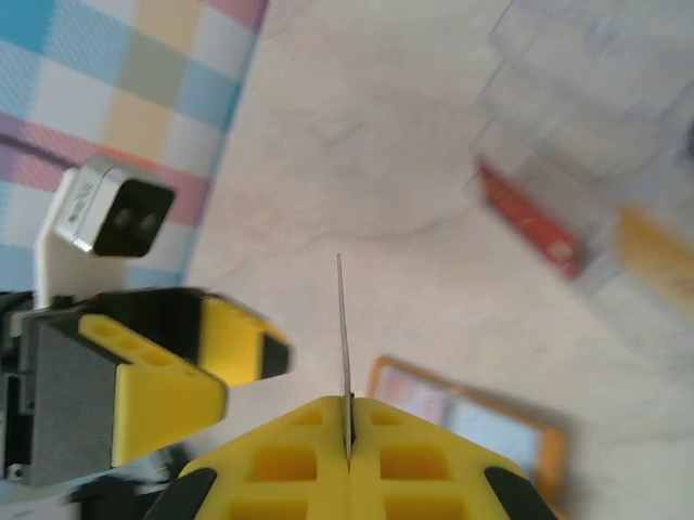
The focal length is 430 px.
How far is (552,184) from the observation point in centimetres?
27.7

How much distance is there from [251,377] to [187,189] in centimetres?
56.8

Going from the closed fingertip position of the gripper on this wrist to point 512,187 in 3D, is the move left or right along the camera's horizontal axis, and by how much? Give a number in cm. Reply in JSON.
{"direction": "right", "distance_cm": 9.7}

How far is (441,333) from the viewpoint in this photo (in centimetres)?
32.1

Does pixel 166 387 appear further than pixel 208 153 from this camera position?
No

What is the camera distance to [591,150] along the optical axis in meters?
0.263

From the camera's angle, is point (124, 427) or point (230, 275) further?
point (230, 275)

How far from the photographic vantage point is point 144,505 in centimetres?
47.6

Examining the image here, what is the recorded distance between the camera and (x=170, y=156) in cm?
69.9

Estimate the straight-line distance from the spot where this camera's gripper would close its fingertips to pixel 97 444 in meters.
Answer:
0.103

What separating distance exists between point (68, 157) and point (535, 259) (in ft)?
2.096

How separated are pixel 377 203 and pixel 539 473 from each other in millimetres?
248

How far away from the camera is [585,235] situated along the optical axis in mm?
257

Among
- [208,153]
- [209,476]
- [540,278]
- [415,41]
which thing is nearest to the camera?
[209,476]

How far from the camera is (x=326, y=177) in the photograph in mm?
463

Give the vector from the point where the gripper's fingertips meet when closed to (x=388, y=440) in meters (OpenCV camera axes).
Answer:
(0.006, -0.005, -0.022)

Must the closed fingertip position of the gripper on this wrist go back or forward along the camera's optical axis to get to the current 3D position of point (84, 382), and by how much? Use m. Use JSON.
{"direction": "forward", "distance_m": 0.052}

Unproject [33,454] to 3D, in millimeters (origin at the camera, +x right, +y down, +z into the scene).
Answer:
(-109, 68, 149)

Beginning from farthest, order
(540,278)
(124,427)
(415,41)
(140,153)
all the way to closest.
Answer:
(140,153) > (415,41) > (540,278) > (124,427)

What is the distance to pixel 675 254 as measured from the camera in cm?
17.2

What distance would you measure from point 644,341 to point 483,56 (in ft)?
0.787

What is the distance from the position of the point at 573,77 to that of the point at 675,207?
0.111m

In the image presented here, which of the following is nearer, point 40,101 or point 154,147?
point 40,101

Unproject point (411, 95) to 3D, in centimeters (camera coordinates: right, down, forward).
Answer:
(6.4, -15.2, 38.9)

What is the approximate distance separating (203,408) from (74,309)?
0.085 metres

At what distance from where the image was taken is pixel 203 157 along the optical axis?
0.731 metres

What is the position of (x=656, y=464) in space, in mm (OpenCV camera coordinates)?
(159, 102, 213)
